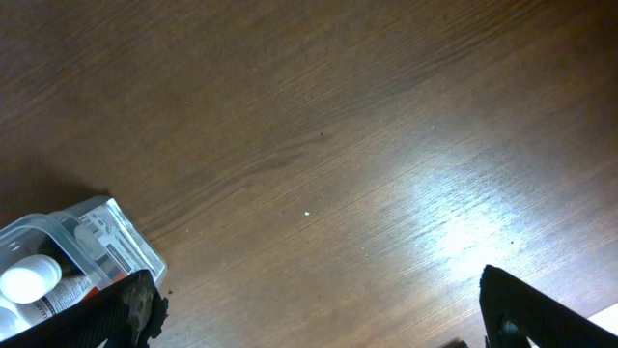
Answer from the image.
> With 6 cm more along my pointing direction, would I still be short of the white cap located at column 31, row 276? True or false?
true
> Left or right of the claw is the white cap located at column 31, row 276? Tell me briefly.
My answer: left.
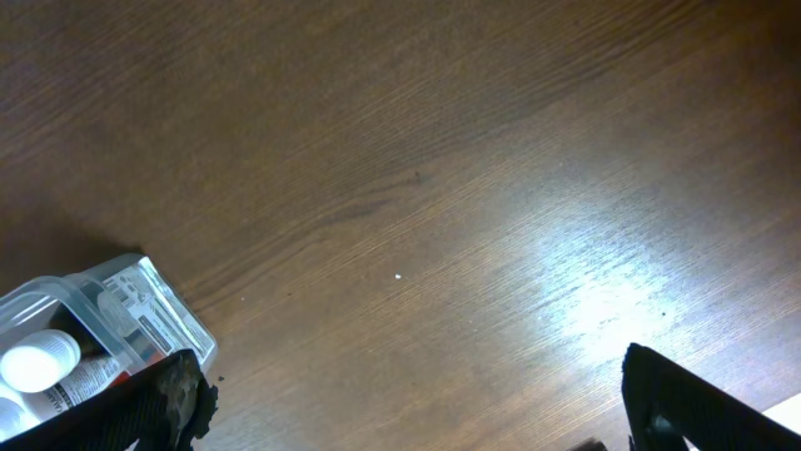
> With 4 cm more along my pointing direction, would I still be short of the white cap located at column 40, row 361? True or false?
true
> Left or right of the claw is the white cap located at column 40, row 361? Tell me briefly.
My answer: left.
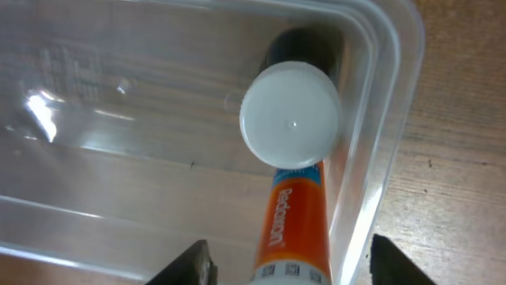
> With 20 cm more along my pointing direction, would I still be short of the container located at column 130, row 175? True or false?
false
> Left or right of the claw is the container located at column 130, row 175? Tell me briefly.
My answer: left.
